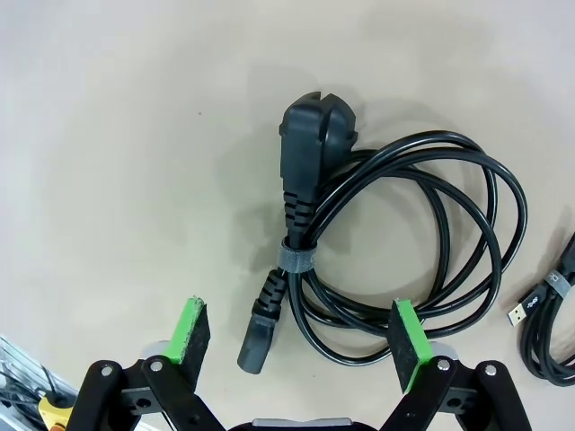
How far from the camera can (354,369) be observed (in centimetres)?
20.3

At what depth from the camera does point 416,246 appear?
0.181 metres

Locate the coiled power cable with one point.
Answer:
(301,211)

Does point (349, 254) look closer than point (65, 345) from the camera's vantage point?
Yes

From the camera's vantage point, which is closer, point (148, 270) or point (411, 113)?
point (411, 113)

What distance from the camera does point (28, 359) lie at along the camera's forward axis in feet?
1.387

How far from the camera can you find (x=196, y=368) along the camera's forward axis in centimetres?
11.0

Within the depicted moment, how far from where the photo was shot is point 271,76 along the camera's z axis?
0.538ft

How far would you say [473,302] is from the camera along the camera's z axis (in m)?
0.187

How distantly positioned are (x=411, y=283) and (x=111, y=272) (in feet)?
0.640

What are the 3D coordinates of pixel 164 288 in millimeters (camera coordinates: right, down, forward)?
(-80, 42, 197)

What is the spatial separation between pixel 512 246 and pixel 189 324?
0.167 meters

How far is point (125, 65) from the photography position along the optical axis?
165mm

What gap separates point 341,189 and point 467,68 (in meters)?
0.109

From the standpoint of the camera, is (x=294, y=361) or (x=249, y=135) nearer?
(x=249, y=135)

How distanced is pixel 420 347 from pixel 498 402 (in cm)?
3.6

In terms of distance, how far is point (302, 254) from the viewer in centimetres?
16.1

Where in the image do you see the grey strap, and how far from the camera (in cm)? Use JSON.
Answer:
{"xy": [296, 259], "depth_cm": 16.2}

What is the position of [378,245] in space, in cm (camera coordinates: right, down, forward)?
(5.2, 1.3, 18.2)
